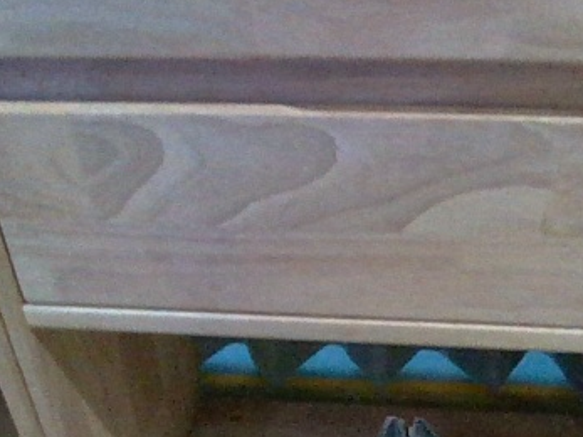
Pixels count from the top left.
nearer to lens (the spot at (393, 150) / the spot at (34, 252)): The spot at (393, 150).
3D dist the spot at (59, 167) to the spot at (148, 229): 62 mm.
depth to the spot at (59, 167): 409 mm.
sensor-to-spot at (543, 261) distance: 386 mm.
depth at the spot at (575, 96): 347 mm.
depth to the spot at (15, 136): 403 mm.
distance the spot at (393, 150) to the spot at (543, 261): 113 mm.
